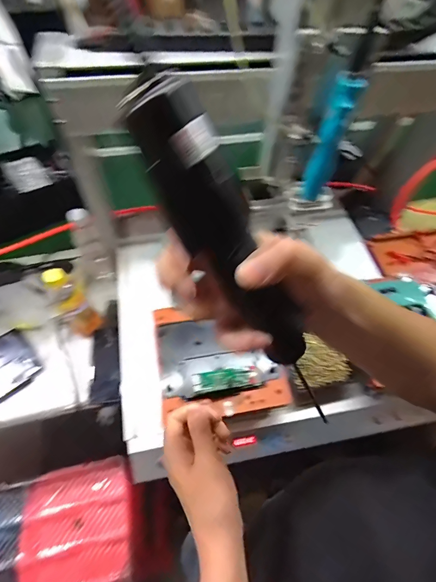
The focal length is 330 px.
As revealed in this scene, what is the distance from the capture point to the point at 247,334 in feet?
0.77

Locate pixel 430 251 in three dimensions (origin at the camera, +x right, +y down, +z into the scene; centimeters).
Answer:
(47.5, -8.9, 74.6)

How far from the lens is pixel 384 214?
77.5 cm

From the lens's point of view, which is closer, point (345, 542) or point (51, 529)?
point (345, 542)

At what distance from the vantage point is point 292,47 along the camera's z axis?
401 mm

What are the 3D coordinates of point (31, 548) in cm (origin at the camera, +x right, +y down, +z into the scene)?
(-45.7, 63.1, 81.9)

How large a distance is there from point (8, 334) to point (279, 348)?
2.515ft

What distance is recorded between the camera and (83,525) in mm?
843

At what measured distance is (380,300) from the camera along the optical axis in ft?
1.02

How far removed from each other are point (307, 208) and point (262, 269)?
0.36 meters

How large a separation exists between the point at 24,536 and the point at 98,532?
18.0cm

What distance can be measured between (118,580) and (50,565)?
0.562 ft

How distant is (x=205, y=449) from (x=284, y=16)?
1.630ft

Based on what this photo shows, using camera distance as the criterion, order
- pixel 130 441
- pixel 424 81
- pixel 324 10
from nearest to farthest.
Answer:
pixel 324 10 < pixel 424 81 < pixel 130 441

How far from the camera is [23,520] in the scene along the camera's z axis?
0.84m

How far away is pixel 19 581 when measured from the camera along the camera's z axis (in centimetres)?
78.3

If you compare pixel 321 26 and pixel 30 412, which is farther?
pixel 30 412

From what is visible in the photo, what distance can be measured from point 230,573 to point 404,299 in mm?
513

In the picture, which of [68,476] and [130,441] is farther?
[68,476]

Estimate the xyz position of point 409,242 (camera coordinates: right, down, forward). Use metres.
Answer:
(0.433, -0.110, 0.753)

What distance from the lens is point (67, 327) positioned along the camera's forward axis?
0.78 m

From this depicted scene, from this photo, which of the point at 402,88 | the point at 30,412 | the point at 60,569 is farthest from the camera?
the point at 60,569

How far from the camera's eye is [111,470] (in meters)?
0.90
